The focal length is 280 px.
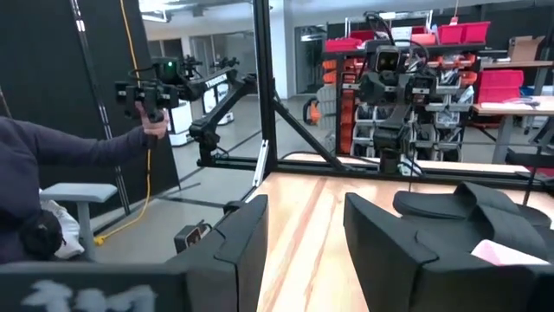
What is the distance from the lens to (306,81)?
5.749 m

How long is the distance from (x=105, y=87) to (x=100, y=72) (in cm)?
11.6

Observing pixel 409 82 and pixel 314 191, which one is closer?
pixel 409 82

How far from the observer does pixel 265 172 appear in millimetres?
895

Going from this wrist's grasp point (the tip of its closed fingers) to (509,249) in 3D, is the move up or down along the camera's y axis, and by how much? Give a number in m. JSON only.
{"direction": "down", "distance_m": 0.098}

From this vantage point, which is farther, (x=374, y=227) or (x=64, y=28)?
(x=64, y=28)

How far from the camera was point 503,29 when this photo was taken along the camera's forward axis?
13.269 ft

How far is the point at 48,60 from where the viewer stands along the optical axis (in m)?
1.983

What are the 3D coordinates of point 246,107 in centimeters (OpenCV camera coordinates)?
(-74.5, -117.5, 653.7)

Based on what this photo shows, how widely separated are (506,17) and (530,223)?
5027 mm

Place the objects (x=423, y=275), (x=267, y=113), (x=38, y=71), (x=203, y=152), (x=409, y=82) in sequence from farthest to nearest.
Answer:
(x=38, y=71) → (x=203, y=152) → (x=267, y=113) → (x=409, y=82) → (x=423, y=275)

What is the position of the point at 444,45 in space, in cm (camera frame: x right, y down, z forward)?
(118.2, -79.8, 198.5)

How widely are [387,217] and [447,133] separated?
2420 millimetres

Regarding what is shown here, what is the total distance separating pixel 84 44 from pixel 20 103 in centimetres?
60.7

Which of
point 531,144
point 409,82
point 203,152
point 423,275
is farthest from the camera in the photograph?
point 531,144

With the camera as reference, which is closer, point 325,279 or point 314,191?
point 325,279

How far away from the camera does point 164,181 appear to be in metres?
2.718

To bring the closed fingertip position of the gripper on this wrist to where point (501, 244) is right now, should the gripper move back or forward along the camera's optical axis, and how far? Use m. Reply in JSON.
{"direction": "forward", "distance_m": 0.261}

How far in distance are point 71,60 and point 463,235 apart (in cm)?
261.2

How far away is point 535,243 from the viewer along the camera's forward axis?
0.373m

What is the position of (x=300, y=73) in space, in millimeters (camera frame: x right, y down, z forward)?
(458, -1721, 5735)

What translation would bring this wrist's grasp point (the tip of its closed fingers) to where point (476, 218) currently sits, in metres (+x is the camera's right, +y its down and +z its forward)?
(0.309, 0.080, 0.340)

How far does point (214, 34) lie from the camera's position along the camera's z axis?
4.975 meters

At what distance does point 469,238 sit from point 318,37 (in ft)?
18.301

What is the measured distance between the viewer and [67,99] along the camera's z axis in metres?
2.100

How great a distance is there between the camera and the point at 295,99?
591.9 cm

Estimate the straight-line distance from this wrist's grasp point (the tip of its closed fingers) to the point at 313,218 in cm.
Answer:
54.7
